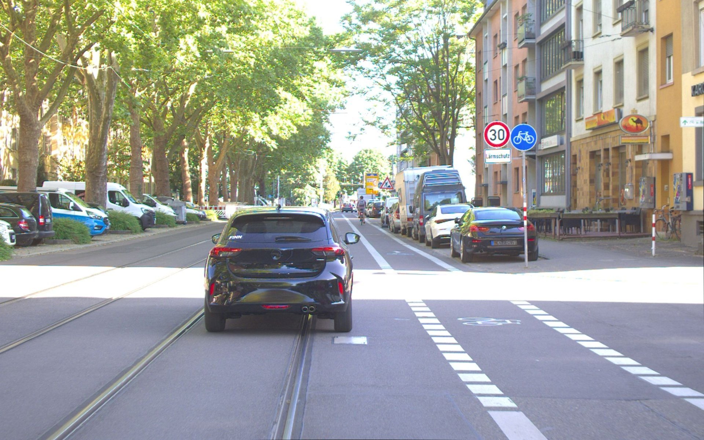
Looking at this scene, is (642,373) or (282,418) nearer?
(282,418)

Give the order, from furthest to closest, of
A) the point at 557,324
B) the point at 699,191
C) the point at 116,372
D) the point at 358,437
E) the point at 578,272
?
the point at 699,191 → the point at 578,272 → the point at 557,324 → the point at 116,372 → the point at 358,437

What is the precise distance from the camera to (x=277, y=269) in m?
13.6

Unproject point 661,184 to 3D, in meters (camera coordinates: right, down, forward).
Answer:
(10.13, -1.00, 40.82)

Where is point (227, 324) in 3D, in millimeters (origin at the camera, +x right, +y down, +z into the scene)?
(-1356, 1204, 13970)

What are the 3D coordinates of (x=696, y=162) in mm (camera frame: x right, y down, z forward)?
(9570, -1441, 34655)

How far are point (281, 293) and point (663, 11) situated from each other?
102 feet

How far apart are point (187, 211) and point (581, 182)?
106 ft

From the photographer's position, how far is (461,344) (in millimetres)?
13713

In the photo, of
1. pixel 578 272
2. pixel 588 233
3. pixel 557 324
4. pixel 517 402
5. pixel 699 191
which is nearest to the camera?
pixel 517 402

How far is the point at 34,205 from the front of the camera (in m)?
40.5

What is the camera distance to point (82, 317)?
53.9ft

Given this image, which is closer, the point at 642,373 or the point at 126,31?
the point at 642,373

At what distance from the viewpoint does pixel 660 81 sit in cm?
4167

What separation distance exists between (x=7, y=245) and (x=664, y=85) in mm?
21799

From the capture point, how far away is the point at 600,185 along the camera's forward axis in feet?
168

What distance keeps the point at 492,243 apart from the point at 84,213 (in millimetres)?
22823

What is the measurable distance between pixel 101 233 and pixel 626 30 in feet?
68.8

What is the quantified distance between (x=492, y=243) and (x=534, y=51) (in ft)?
131

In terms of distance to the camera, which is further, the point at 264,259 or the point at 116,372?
the point at 264,259

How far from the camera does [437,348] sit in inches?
526

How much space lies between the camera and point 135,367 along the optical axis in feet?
37.9

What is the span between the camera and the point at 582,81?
55.0 meters
